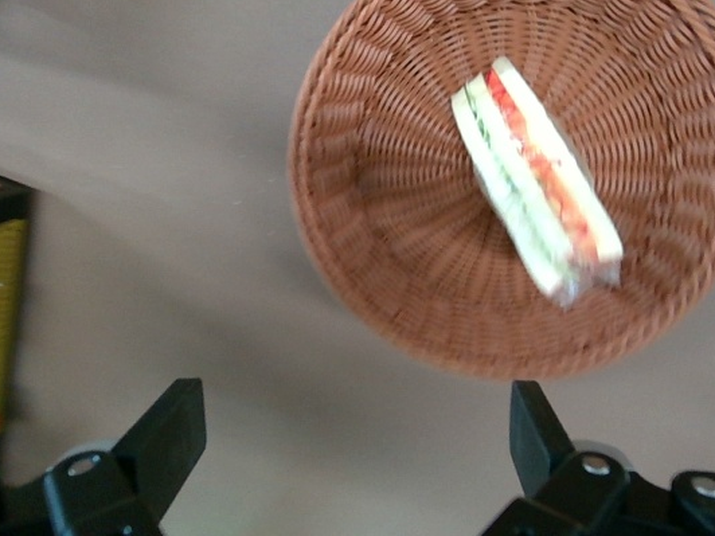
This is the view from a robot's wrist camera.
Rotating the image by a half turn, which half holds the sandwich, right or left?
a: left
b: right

a

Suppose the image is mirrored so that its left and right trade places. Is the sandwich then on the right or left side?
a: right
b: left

b

